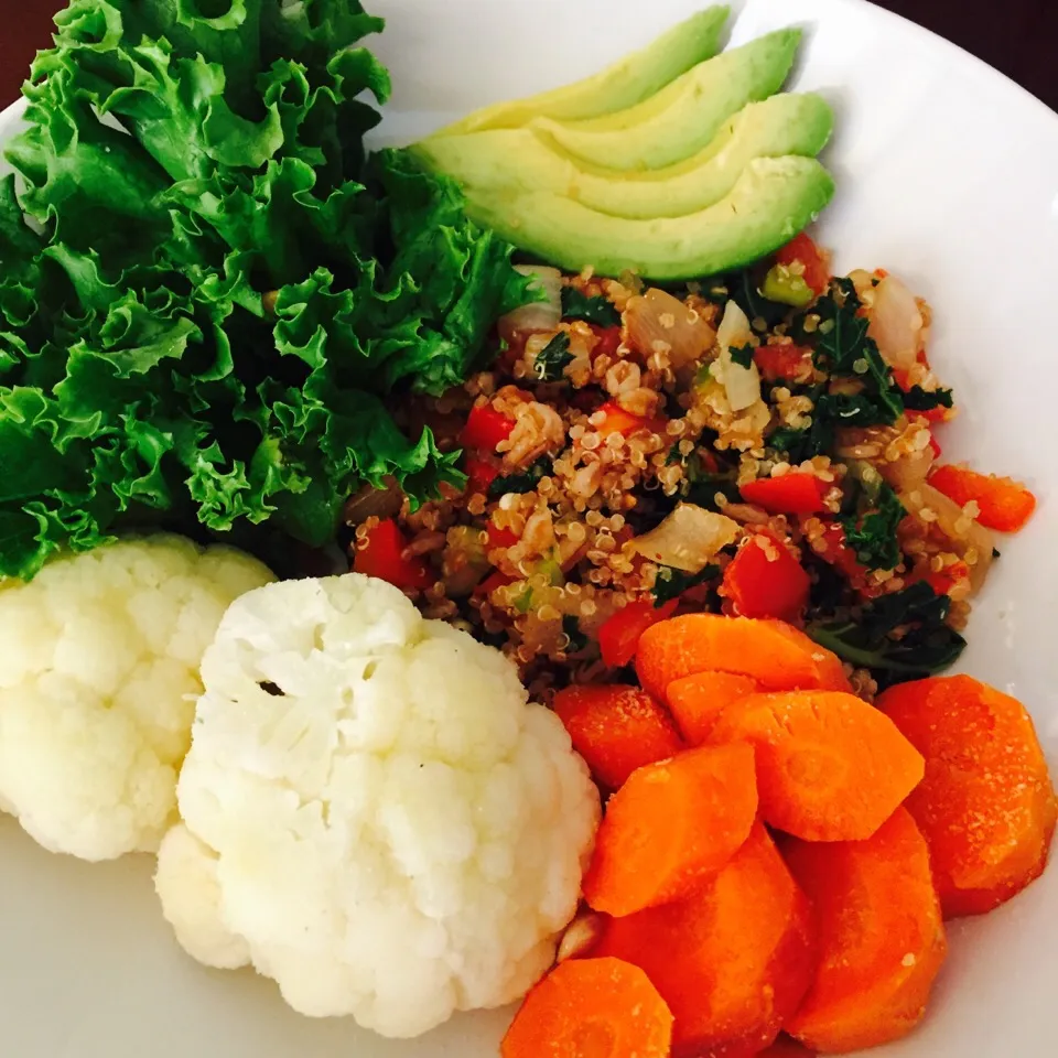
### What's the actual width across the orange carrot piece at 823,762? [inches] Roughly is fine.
Around 1 inch, I'd say.

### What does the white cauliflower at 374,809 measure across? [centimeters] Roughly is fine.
It measures about 7 centimeters.

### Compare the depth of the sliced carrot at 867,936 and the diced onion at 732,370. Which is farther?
My answer is the diced onion.

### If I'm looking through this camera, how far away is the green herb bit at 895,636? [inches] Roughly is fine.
12 inches from the camera.

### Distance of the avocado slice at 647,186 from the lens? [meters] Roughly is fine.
It's roughly 0.32 meters from the lens.

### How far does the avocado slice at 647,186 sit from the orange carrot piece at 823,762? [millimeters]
Just about 128 millimeters.

